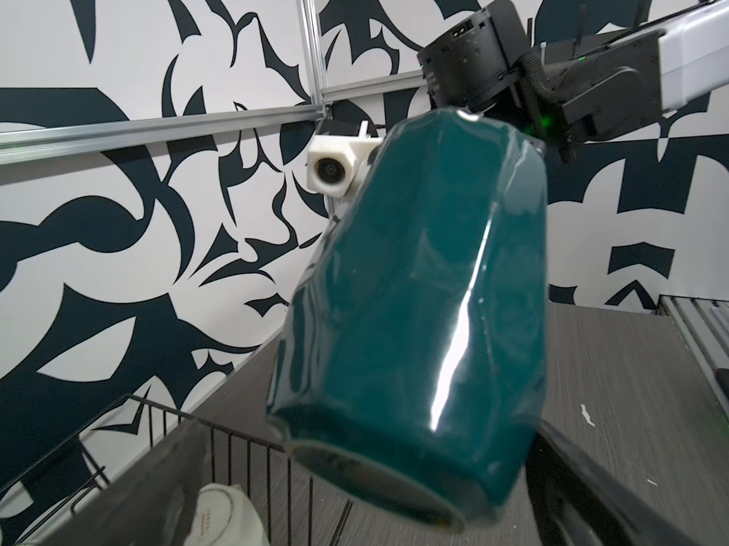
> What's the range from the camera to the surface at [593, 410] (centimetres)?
47.6 cm
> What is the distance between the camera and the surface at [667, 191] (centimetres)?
61.9 cm
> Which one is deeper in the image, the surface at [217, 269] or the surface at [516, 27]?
the surface at [217, 269]
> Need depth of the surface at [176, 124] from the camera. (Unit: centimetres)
50.2 cm
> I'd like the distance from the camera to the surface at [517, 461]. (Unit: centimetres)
7.0 cm
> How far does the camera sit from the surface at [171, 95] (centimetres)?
51.2 cm
